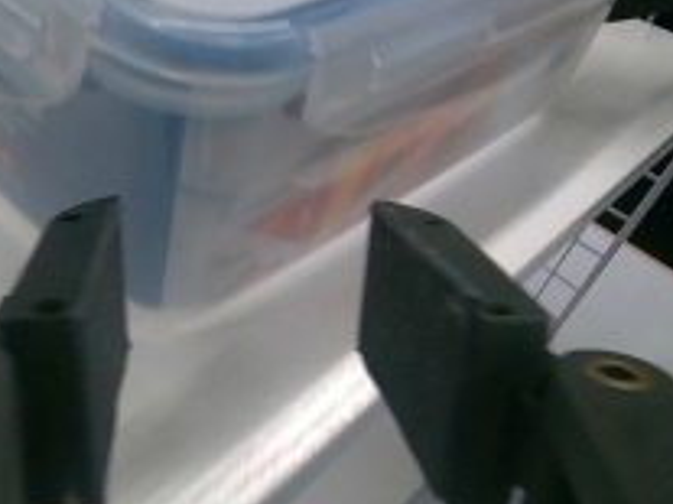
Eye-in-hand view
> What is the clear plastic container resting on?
A white shelf or ledge
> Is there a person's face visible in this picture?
No, there is no face in view.
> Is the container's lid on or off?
On
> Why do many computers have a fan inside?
The fan moves air through the computer to keep its parts from overheating.
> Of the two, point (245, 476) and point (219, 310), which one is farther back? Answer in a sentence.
My answer is point (219, 310).
